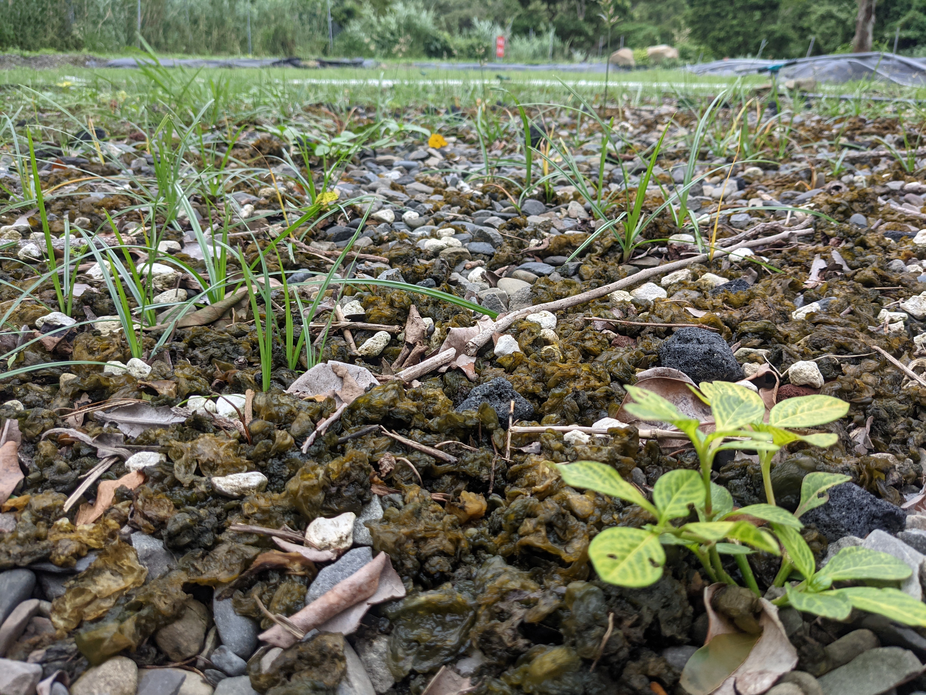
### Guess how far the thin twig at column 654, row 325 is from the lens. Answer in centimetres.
48 cm.

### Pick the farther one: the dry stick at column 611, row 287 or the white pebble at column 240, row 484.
The dry stick.

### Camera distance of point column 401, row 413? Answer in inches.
15 in.

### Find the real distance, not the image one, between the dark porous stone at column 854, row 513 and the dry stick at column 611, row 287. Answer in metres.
0.26 m.

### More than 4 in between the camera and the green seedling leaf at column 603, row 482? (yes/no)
Yes.

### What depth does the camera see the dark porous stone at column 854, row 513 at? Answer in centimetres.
32 cm.

